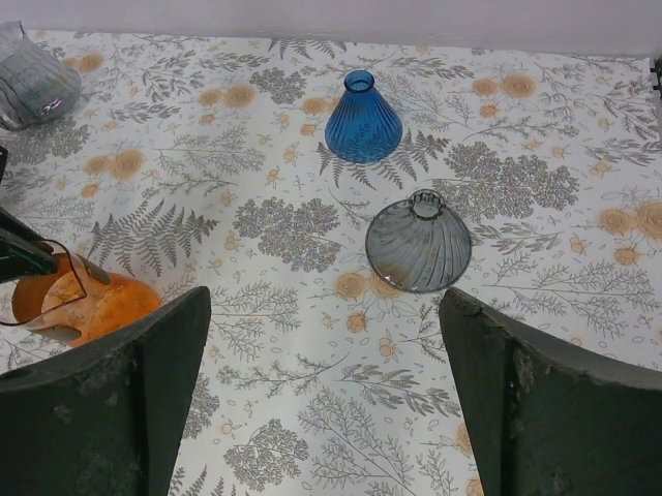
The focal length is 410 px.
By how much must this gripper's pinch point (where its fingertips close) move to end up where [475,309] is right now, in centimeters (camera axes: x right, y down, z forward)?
(4.4, 0.0, -3.2)

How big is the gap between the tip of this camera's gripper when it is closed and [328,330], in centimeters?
25.7

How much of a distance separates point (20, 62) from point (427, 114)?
0.51m

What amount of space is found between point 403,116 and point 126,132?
367 mm

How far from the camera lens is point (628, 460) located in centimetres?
6.1

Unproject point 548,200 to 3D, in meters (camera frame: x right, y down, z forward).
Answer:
(0.235, -0.052, 0.430)

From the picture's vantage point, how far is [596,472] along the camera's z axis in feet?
0.23

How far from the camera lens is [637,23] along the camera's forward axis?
481mm

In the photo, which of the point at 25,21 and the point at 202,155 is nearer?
the point at 202,155

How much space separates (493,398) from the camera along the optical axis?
10.4cm

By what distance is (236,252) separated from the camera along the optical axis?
0.45 metres

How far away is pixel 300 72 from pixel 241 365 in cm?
38.9

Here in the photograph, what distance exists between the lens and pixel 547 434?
7.9cm

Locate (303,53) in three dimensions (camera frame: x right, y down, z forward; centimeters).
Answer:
(-3.6, -27.5, 56.5)

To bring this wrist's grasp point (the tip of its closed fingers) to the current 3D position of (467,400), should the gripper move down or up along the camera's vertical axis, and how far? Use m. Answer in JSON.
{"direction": "down", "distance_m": 0.029}

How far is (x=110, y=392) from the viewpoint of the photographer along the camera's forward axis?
0.08m

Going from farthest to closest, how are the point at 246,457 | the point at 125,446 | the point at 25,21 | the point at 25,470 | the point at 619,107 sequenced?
the point at 25,21, the point at 619,107, the point at 246,457, the point at 125,446, the point at 25,470

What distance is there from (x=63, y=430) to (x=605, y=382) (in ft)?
0.29

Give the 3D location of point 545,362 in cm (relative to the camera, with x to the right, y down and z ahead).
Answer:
(4.3, 2.3, 8.1)

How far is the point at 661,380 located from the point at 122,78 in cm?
68.7

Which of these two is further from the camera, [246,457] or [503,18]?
[503,18]

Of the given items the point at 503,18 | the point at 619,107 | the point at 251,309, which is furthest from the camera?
the point at 503,18

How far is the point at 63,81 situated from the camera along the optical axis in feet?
1.80

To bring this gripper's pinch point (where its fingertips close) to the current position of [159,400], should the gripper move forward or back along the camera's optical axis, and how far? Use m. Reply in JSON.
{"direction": "back", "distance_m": 0.044}

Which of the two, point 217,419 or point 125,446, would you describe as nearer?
point 125,446

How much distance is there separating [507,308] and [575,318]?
2.42 inches

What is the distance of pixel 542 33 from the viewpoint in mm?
510
